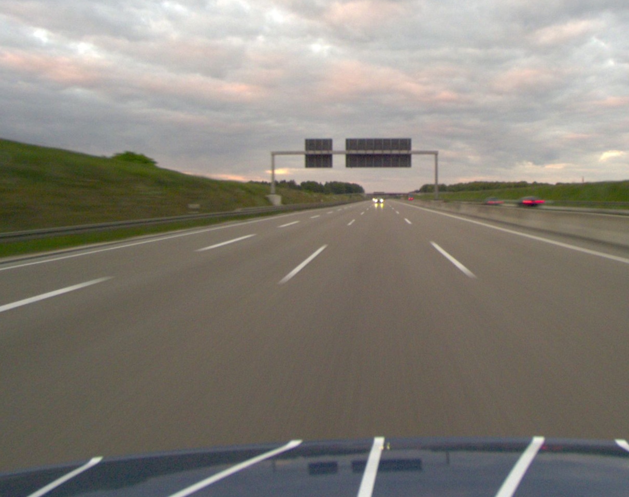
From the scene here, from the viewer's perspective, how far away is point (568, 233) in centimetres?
1546

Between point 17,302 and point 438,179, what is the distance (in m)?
58.7

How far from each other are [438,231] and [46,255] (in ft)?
47.8

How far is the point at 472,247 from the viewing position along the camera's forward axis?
1368 centimetres

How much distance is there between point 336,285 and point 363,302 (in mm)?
1727

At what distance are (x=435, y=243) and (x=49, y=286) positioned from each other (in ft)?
35.1

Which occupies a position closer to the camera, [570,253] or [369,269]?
[369,269]

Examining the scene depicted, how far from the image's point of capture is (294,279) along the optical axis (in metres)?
10.1

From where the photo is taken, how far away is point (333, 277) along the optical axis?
32.5ft

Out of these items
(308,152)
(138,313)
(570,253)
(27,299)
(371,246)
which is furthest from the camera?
(308,152)

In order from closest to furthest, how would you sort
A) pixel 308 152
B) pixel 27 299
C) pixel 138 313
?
pixel 138 313 → pixel 27 299 → pixel 308 152

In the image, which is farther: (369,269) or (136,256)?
(136,256)

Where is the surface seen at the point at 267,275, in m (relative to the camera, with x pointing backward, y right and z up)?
(-10.72, -0.93, -0.56)

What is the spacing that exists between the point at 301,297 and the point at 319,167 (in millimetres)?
58522

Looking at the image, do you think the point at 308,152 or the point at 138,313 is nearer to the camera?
the point at 138,313

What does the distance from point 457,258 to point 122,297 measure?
7.48 metres

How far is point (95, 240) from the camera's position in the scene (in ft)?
69.3

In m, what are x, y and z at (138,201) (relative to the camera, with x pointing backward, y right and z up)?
(-32.15, -10.98, 3.13)

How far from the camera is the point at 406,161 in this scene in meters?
63.7

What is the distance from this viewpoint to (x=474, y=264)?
34.9 feet

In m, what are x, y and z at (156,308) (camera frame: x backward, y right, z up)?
(-8.04, -2.40, -0.90)

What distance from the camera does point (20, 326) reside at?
742cm

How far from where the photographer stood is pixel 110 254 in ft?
54.5
